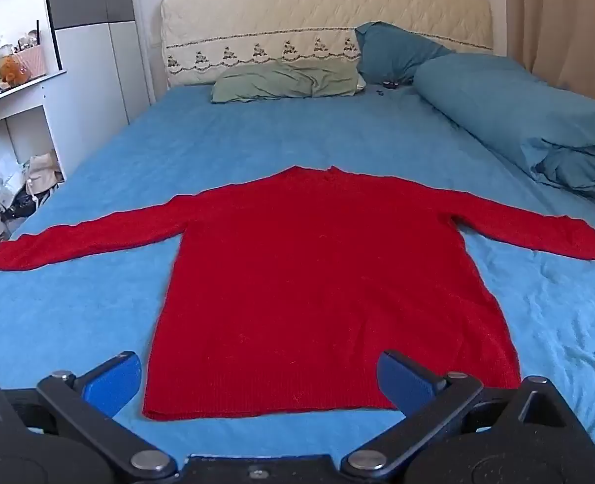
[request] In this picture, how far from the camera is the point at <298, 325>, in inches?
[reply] 16.6 inches.
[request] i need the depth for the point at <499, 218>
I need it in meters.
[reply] Around 0.606 meters.
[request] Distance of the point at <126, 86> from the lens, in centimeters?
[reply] About 159.0 centimeters.
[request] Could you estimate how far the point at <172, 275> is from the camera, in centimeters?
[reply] Its depth is about 50.8 centimeters.
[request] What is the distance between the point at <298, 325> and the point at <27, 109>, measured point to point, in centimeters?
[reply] Approximately 114.8 centimeters.
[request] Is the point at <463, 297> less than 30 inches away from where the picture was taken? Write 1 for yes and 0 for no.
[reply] 1
